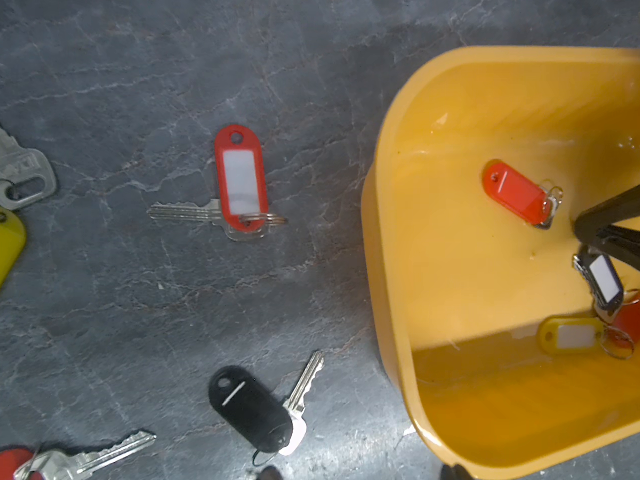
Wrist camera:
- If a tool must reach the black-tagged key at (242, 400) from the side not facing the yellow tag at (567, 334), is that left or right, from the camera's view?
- Left.
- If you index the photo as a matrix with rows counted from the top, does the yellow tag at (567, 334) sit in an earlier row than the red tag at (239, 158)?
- No.
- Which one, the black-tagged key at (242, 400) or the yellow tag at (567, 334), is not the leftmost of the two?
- The yellow tag.
